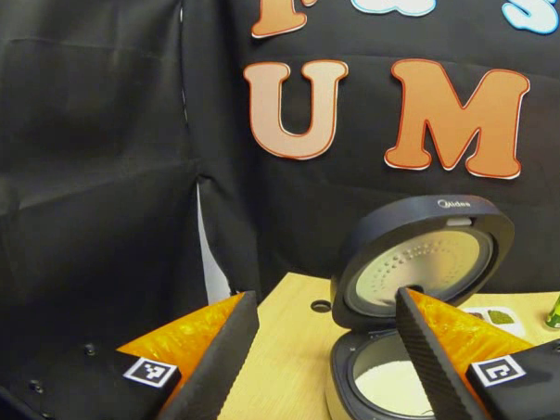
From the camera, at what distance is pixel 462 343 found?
8.5 cm

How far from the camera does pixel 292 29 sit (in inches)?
27.69

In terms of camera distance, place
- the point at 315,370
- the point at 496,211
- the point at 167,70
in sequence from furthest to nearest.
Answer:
the point at 167,70
the point at 315,370
the point at 496,211

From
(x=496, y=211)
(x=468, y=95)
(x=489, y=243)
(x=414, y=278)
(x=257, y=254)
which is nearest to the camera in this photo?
(x=496, y=211)

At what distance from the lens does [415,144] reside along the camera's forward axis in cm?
67.1

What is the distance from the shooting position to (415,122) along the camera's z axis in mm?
650

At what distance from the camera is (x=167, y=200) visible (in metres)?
0.907

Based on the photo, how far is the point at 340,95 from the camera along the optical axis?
717 millimetres

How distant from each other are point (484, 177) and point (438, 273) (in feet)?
1.504

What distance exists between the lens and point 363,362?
1.188ft

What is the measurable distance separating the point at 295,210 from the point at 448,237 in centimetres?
66.6

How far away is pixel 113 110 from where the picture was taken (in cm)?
67.4

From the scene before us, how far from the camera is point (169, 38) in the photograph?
0.792 metres

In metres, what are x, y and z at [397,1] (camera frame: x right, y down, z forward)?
(0.296, -0.625, 0.552)

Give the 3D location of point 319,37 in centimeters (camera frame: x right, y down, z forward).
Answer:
(9.5, -53.6, 68.1)

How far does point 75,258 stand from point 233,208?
61.0cm

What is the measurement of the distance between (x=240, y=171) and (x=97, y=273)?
61.9 cm

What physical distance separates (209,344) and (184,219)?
3.101ft

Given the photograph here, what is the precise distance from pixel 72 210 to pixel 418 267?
727mm

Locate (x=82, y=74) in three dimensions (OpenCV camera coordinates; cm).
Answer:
(-51.9, -35.1, 54.8)

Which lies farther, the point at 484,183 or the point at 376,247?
the point at 484,183

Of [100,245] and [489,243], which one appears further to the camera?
[100,245]

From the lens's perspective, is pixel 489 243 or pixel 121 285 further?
pixel 121 285
